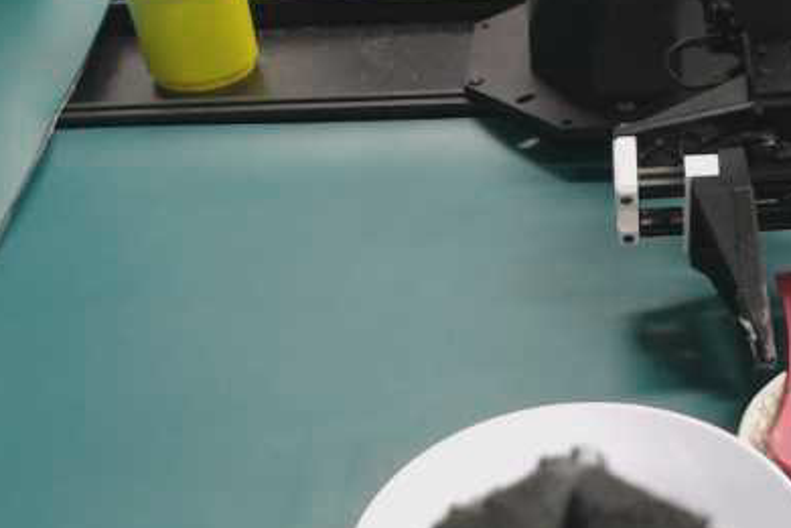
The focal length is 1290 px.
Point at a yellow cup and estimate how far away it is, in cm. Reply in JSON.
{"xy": [189, 23], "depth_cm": 77.7}
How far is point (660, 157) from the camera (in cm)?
55.3
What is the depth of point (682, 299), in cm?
61.7
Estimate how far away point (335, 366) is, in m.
0.59
